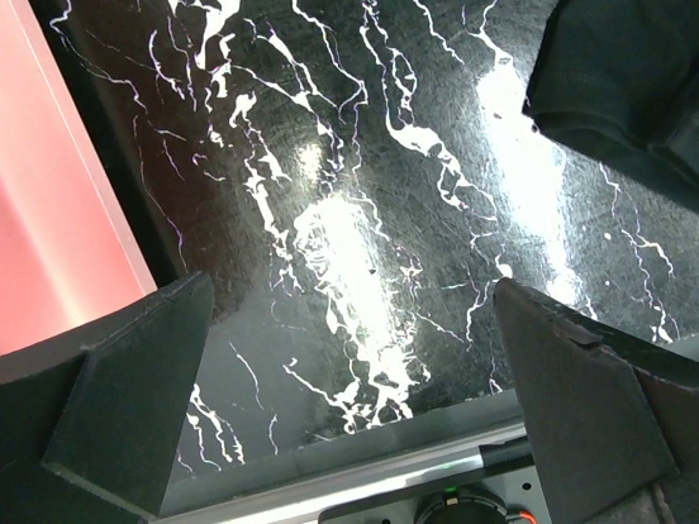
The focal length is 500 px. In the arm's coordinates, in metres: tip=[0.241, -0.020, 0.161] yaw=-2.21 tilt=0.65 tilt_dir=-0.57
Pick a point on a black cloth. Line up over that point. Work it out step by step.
Black cloth: at (646, 81)
Where the gripper would land: (370, 203)
Gap right in the picture ≈ 0.149 m
Gap up in the picture ≈ 0.072 m
Picture right, in the arm's axes = (cos(yaw), sin(yaw)) = (cos(-2.21), sin(-2.21)) = (-0.597, -0.803)
Picture up, in the arm's axes = (-sin(yaw), cos(yaw)) = (0.803, -0.597)
Move = gap right × picture right + gap up × picture up = 0.149 × (-0.597, -0.803) + 0.072 × (0.803, -0.597) = (-0.031, -0.163) m
Goal = tip + move = (0.241, -0.020) + (-0.031, -0.163) = (0.210, -0.183) m
Distance to move = √((-0.031)² + (-0.163)²) = 0.166 m
Lined up before moving (within 0.02 m)? 0.166 ≥ 0.02, so no
